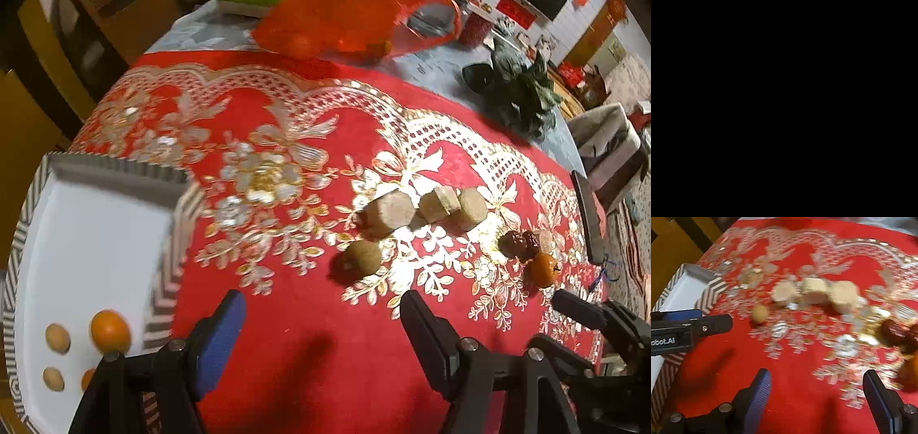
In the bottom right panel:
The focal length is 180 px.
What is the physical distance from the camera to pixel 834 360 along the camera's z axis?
0.579ft

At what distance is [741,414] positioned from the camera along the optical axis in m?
0.078

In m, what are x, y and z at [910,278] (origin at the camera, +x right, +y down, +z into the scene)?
(0.150, -0.058, 0.174)

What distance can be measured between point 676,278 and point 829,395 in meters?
0.464

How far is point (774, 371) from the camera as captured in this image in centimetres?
20.2

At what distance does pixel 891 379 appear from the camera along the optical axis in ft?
0.467

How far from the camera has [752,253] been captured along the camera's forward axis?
0.334m

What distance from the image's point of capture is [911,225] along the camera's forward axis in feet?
0.700

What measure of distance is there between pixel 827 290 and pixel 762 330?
0.320ft

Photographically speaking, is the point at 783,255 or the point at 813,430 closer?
the point at 813,430

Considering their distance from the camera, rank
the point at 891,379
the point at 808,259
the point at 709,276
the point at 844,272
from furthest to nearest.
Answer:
the point at 709,276 → the point at 808,259 → the point at 844,272 → the point at 891,379

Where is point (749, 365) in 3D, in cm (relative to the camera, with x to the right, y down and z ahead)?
(-4.5, 5.0, 22.0)

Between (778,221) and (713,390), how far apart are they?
13.93 inches

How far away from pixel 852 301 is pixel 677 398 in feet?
1.029

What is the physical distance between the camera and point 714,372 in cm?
24.1

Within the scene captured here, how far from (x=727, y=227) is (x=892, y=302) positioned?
0.966 metres

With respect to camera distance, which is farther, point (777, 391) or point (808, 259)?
point (808, 259)

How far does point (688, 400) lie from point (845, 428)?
23.6cm

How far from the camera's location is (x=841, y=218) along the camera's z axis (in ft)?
0.941

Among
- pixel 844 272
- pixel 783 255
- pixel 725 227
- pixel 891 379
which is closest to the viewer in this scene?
pixel 891 379

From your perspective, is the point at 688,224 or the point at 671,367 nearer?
the point at 671,367

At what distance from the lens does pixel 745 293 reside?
0.286 metres

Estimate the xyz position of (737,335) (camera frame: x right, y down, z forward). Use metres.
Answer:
(-0.068, 0.014, 0.252)
